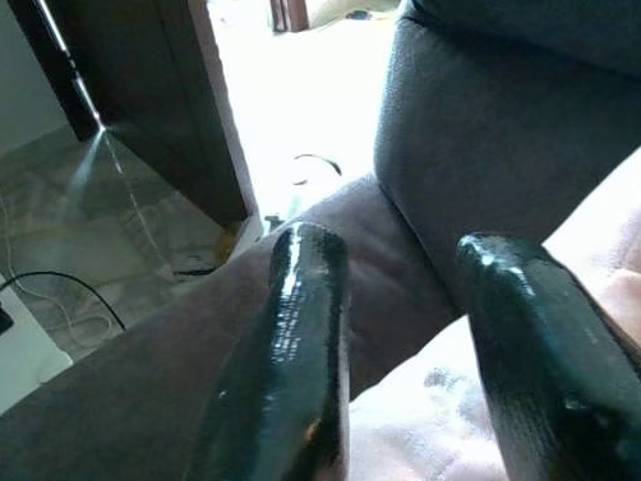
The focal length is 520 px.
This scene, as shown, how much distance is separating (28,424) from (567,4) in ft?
1.743

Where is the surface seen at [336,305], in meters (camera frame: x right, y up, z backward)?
(0.002, -0.009, -0.074)

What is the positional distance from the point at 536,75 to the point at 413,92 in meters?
0.123

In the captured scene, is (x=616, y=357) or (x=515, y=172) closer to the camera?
(x=616, y=357)

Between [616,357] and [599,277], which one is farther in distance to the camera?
[599,277]

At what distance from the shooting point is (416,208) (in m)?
0.516

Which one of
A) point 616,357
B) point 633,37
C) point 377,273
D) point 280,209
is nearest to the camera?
point 616,357

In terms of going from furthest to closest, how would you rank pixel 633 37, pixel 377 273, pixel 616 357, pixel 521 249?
pixel 377 273 → pixel 633 37 → pixel 521 249 → pixel 616 357

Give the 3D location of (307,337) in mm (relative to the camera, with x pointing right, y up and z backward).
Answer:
(-2, -12, -65)

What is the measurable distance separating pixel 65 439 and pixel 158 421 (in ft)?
0.231

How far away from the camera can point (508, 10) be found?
41.1cm

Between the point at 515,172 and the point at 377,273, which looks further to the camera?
the point at 377,273

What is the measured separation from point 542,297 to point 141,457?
40.3cm

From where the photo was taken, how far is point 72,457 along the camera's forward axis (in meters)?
0.399

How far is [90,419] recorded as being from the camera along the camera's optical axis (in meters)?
0.424

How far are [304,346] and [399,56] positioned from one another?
1.706 feet

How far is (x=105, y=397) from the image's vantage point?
44.0 cm

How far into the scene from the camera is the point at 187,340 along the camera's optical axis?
1.591 ft

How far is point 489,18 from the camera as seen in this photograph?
42.8cm

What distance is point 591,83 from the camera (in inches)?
15.50

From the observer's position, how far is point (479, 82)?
45.7cm

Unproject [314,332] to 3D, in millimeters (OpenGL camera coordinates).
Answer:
(-1, -12, -66)

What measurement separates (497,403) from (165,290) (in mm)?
1314
